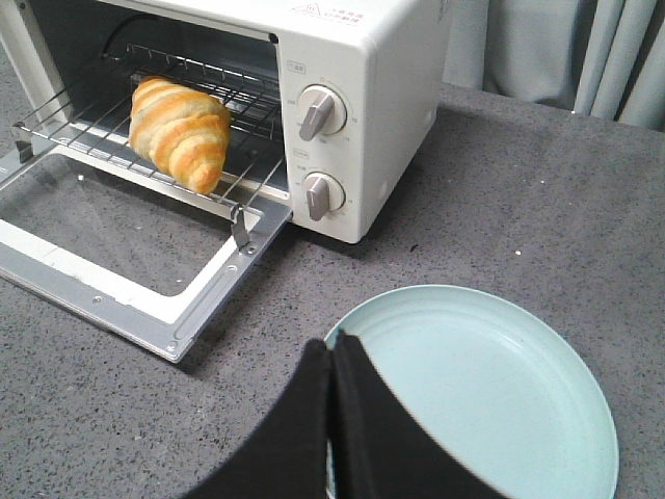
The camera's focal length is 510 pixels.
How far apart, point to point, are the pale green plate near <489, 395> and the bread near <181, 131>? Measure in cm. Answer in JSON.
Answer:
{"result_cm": 30.0}
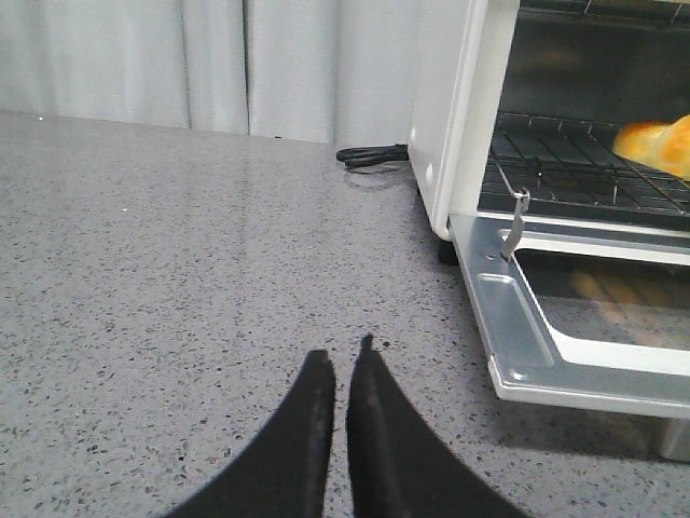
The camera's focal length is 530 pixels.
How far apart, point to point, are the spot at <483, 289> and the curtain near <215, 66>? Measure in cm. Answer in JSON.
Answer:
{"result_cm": 47.2}
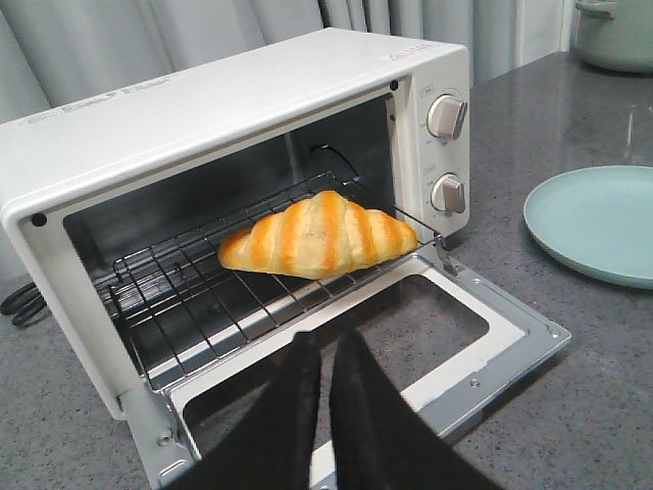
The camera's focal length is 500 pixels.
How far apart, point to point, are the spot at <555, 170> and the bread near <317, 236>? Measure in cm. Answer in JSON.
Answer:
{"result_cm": 39.0}
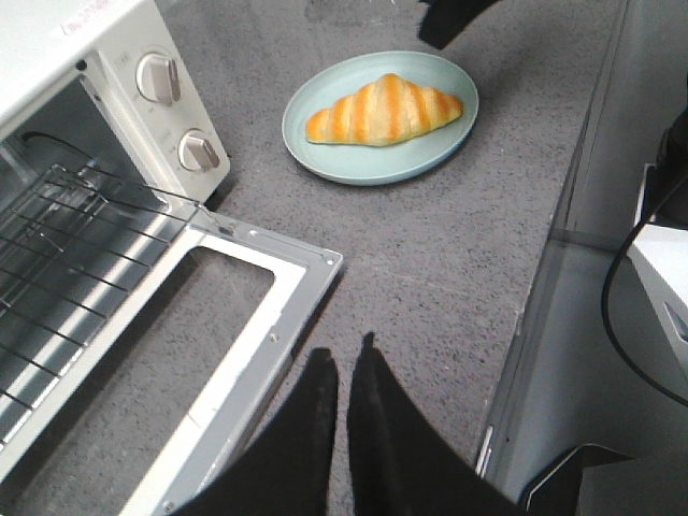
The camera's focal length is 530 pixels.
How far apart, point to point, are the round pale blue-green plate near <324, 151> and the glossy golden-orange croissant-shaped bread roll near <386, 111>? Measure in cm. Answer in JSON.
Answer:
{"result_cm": 7.8}
